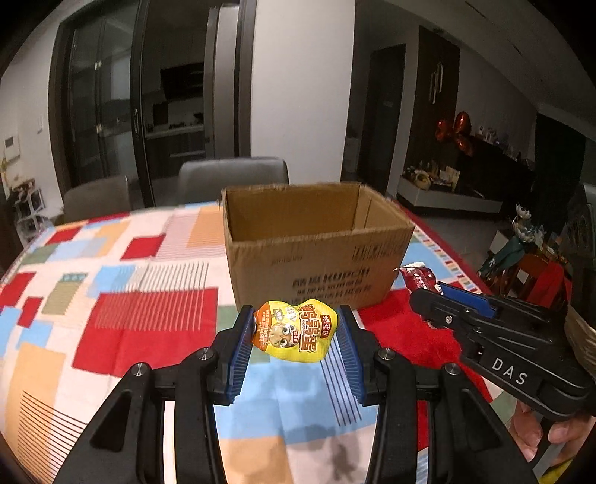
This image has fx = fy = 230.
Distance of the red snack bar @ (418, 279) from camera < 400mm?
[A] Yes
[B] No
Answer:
[A]
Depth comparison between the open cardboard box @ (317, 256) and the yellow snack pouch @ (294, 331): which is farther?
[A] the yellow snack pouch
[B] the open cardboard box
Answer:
[B]
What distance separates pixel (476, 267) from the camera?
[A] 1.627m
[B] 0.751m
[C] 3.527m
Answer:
[A]
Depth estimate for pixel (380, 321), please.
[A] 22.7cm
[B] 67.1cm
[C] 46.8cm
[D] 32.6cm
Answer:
[D]
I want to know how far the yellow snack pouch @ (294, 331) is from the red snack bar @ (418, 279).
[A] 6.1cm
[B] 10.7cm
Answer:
[B]
